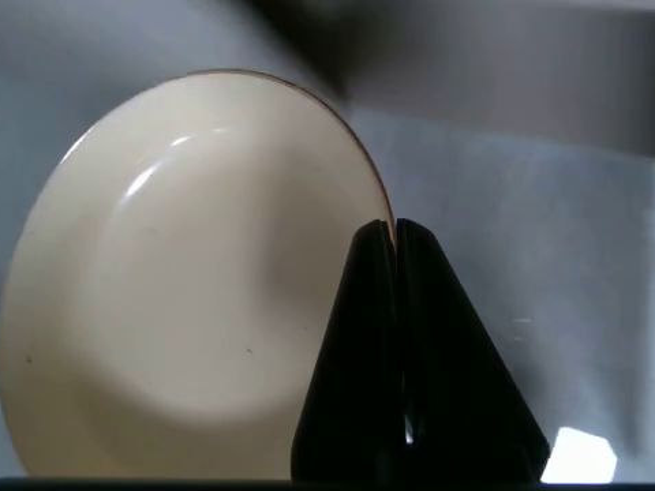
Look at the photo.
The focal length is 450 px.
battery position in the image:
not in this picture
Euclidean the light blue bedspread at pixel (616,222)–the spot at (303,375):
not in this picture
